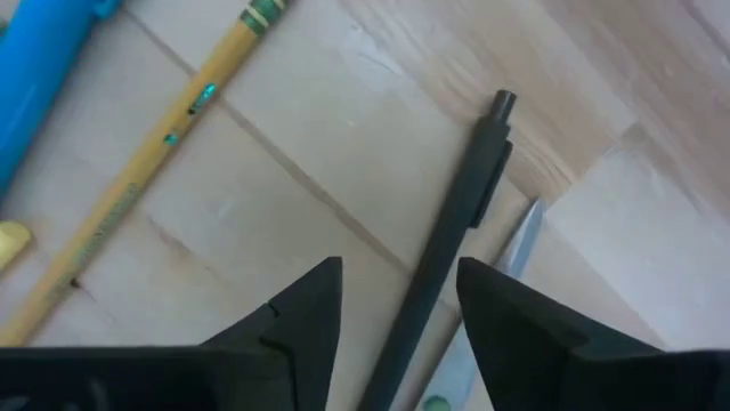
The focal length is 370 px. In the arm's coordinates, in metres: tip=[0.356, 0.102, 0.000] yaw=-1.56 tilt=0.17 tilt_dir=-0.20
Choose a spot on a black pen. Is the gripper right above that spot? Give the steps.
Black pen: at (448, 233)
Spot straight below the gripper: (393, 252)
Offset right in the picture ~ 0.018 m
Offset up in the picture ~ 0.008 m
Picture right, in the arm's axes = (cos(yaw), sin(yaw)) = (cos(-1.56), sin(-1.56)) = (0.011, -1.000)
Picture up, in the arm's axes = (-sin(yaw), cos(yaw)) = (1.000, 0.011)
Move = offset right * picture right + offset up * picture up = 0.018 * (0.011, -1.000) + 0.008 * (1.000, 0.011) = (0.008, -0.018) m
Target = tip + move = (0.356, 0.102) + (0.008, -0.018) = (0.364, 0.084) m
Distance to move = sqrt(0.008**2 + (-0.018)**2) = 0.01970 m
Lined up (within 0.02 m)? 0.01970 < 0.02, so yes
